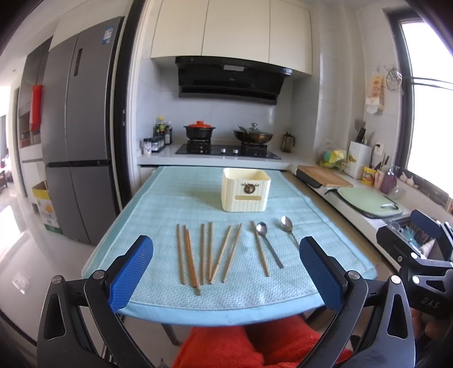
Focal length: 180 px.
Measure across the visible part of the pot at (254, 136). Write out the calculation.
Physical span ≈ 30.1 cm
Edge pixels: (233, 131), (272, 135)
Apparent span = √((272 − 233)² + (135 − 131)²) = 39 px
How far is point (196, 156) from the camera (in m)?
1.111
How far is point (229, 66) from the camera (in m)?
1.095
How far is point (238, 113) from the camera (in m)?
1.525
